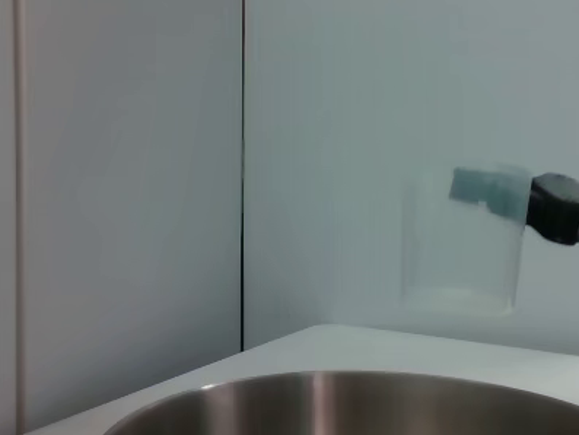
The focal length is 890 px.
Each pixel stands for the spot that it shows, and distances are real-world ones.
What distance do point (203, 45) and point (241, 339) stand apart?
1.094ft

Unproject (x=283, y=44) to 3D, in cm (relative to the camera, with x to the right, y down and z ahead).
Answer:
(-0.6, -18.5, 94.0)

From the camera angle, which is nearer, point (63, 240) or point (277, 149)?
point (63, 240)

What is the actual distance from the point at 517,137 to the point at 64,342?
0.456 metres

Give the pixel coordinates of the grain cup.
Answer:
[461, 244]

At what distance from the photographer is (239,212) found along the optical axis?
97.5cm

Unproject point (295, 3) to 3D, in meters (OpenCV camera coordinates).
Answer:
(0.006, -0.226, 0.929)

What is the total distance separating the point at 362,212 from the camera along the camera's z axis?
3.038ft

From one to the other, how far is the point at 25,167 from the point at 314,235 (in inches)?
15.38

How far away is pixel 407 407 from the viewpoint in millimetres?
419

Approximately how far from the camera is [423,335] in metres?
0.904

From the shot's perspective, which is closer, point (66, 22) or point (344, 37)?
point (66, 22)

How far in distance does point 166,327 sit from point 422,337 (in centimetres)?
25.0

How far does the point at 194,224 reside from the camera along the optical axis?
87.5 centimetres

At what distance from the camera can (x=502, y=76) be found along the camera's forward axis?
0.848 metres

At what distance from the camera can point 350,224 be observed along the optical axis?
0.933m

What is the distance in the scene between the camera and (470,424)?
0.406m

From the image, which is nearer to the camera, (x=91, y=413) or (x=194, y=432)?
(x=194, y=432)
